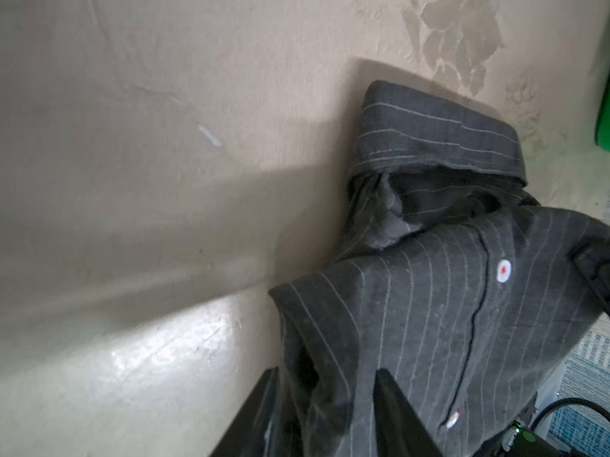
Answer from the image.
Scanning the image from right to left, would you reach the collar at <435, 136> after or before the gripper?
Before
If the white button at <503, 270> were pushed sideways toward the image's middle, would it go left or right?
Left
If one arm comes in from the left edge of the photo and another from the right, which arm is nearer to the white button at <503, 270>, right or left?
Right
